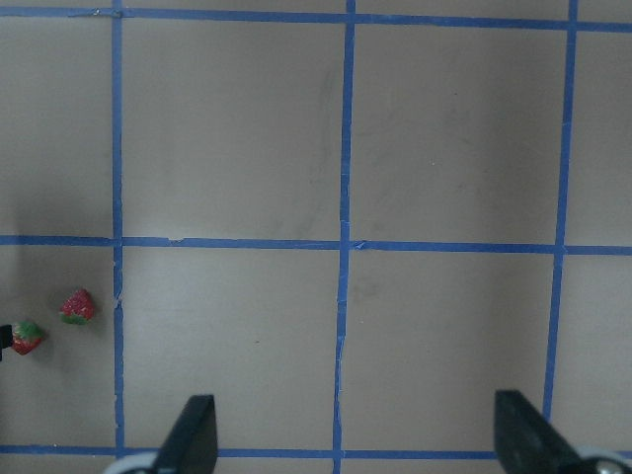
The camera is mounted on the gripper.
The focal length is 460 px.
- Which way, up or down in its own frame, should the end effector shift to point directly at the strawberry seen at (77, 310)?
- down
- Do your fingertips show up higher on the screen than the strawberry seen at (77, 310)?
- no
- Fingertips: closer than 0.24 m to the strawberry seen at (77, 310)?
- no
